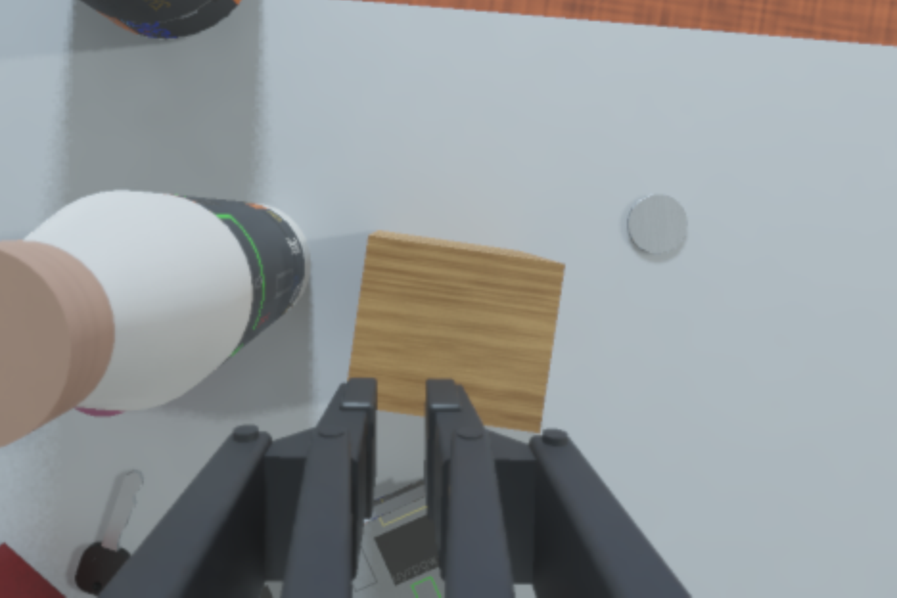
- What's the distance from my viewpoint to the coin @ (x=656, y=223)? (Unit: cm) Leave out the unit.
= 24.0
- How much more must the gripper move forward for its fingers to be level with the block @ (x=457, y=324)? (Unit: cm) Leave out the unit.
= 3.0
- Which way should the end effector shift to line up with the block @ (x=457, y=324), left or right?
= right
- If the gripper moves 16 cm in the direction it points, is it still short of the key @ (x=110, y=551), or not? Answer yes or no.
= no
